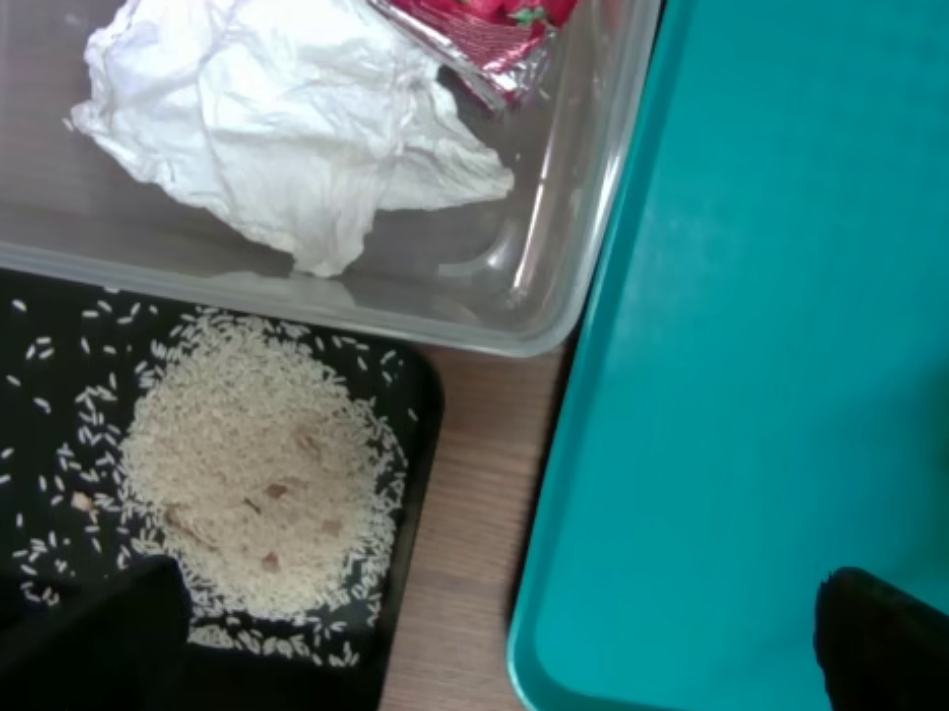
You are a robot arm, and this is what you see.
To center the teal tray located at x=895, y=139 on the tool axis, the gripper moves 18 cm right and 3 cm up.
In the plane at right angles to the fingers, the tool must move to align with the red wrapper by 1 cm left and 8 cm up.
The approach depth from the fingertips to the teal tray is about 25 cm.
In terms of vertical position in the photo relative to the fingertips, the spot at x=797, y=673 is further down.
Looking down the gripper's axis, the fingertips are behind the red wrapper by 22 cm.
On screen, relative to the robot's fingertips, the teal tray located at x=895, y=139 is higher.
